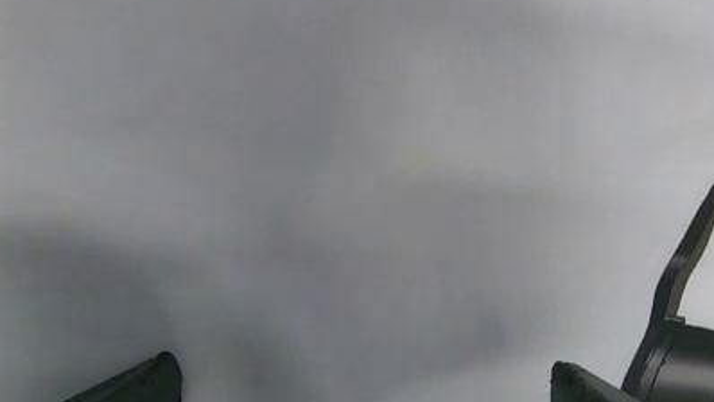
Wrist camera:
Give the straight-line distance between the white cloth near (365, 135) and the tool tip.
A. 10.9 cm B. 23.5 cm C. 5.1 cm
C

